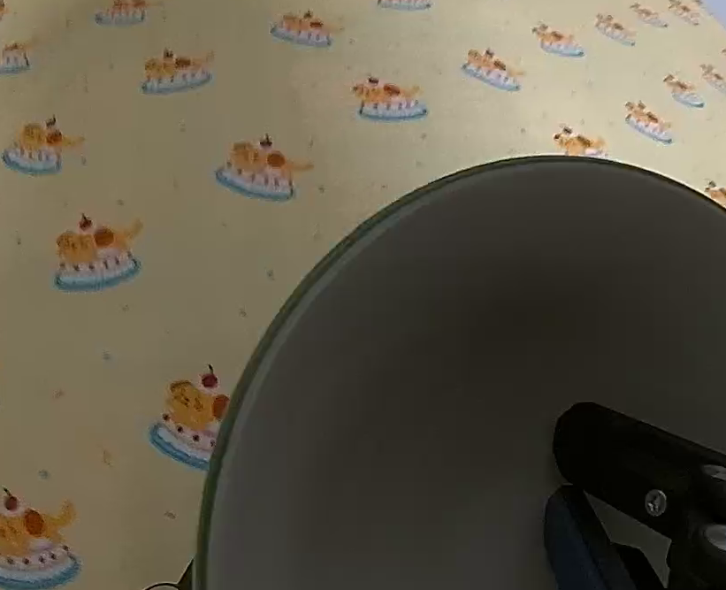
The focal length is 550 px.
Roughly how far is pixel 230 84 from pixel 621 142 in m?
0.232

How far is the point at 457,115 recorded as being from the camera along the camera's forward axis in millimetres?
282

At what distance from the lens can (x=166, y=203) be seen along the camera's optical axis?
0.737 ft

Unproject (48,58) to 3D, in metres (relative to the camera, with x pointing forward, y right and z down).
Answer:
(0.256, -0.184, -0.140)

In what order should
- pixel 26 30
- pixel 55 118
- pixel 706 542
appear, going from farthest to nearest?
pixel 26 30, pixel 55 118, pixel 706 542

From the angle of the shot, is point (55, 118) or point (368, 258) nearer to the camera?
point (368, 258)

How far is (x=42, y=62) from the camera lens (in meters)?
0.254

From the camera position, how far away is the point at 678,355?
0.337ft

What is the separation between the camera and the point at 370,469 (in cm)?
9.1

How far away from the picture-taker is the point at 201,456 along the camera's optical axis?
0.179 meters

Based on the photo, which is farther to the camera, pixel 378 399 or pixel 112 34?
pixel 112 34

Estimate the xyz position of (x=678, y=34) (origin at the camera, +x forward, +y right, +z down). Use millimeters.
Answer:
(414, 291, -261)

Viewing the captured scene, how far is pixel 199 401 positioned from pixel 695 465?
0.161m

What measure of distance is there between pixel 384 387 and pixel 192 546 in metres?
0.119

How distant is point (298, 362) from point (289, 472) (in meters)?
0.016

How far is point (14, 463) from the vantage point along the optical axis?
163 mm

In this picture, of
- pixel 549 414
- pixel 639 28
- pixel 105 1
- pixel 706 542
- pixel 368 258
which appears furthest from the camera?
pixel 639 28

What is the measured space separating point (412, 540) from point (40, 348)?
6.48 inches

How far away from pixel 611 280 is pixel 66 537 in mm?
185

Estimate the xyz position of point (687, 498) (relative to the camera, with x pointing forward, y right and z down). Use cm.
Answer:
(7.0, 5.1, 3.1)

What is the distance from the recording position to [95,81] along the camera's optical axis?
25.2 cm

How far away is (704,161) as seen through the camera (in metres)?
0.318

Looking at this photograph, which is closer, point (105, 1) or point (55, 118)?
point (55, 118)
